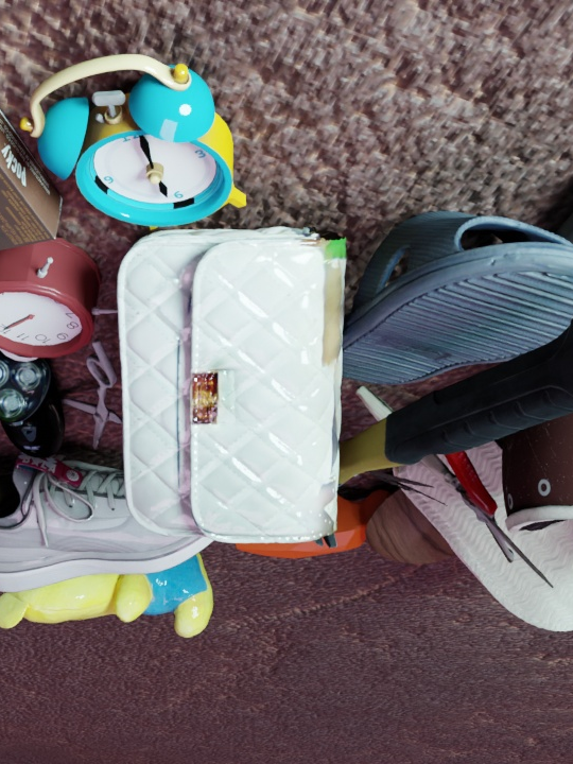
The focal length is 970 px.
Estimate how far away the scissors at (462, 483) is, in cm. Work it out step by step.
Edges: (361, 386), (550, 587)
Actual size across the view ≈ 19.8 cm
Size in pixels = √((550 − 361)² + (587 − 386)²) = 276 px
Depth = focal length × actual size ÷ size in pixels = 970 × 19.8 ÷ 276 = 69.6 cm
